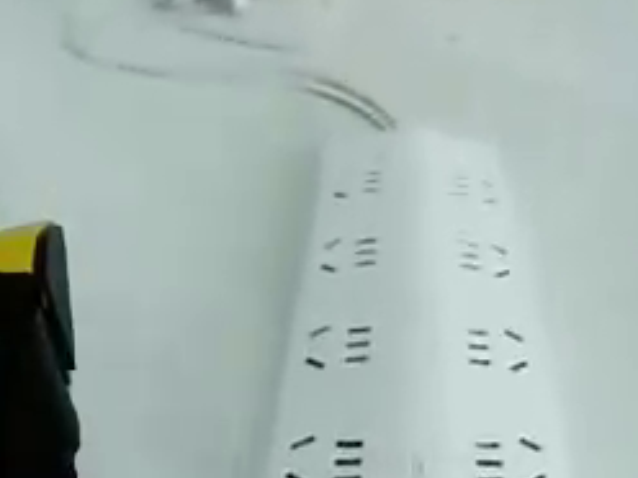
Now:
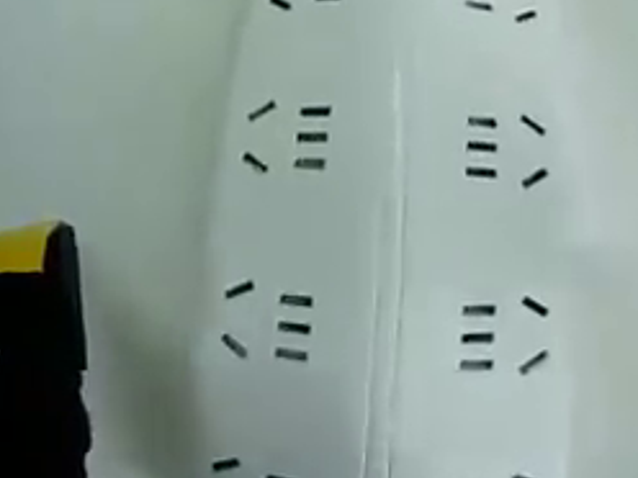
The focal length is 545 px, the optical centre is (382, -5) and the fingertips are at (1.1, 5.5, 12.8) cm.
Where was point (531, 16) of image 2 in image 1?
[494, 201]
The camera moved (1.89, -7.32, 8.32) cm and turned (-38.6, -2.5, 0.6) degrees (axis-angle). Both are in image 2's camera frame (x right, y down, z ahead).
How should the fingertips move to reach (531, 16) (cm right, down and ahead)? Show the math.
In image 1: (494, 201)
Lens distortion: too large to triangulate
Depth by eye ≈ 14.2 cm
Right of the camera = (x - centre x) × depth / focal length = (531 - 382) × 14.2 / 545 = 3.9 cm
Down from the camera = (y - centre y) × depth / focal length = (16 - (-5)) × 14.2 / 545 = 0.5 cm
Offset = (right, down, depth) - fingertips = (3.9, 0.5, 14.2) - (1.1, 5.5, 12.8) = (2.8, -5.0, 1.4) cm
Is that point where the fingertips would close? no
